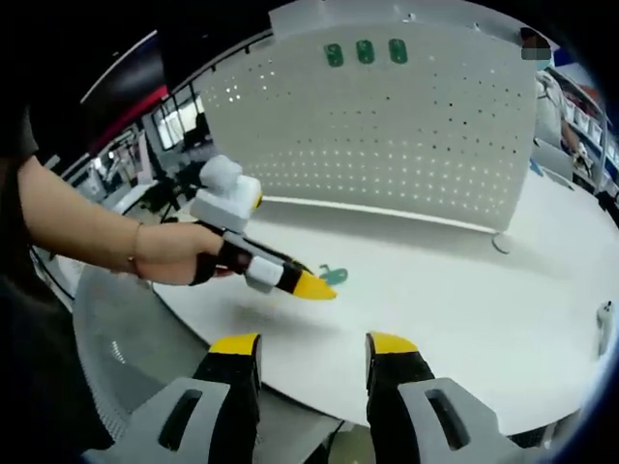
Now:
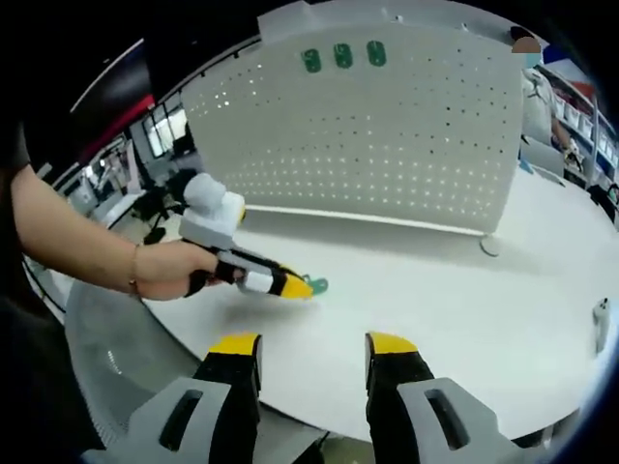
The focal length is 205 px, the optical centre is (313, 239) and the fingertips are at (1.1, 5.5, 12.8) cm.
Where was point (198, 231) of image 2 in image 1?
[211, 211]
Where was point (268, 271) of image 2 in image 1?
[279, 261]
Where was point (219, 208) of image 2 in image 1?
[233, 188]
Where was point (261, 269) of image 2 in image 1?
[273, 258]
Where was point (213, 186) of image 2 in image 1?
[228, 166]
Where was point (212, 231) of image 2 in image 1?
[225, 212]
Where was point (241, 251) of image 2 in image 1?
[254, 242]
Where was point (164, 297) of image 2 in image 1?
[171, 280]
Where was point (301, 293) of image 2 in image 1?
[313, 285]
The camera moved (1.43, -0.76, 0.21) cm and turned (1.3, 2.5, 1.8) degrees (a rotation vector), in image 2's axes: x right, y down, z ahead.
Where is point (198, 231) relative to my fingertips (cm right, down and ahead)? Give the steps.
Same point in image 1: (211, 211)
Lens distortion: too large to triangulate
Depth by eye ≈ 19.5 cm
Right of the camera ≈ -12.2 cm
Down from the camera ≈ -0.8 cm
Offset = (right, down, depth) − fingertips = (-12.2, -0.8, 19.5) − (1.1, 5.5, 12.8) = (-13.3, -6.3, 6.7) cm
Between the fingers? no
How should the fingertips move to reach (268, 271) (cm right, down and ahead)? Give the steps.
Same point in image 1: (279, 261)
Lens distortion: small
Without the rotation = (279, 261) rotated by (-1.3, -2.5, -1.8) degrees = (270, 267)
Parallax in y = 267 − 271 = -4 px, too small to triangulate
Depth by eye ≈ 23.6 cm
Right of the camera ≈ -5.3 cm
Down from the camera ≈ 3.8 cm
Offset = (right, down, depth) − fingertips = (-5.3, 3.8, 23.6) − (1.1, 5.5, 12.8) = (-6.4, -1.7, 10.8) cm
Between the fingers? no
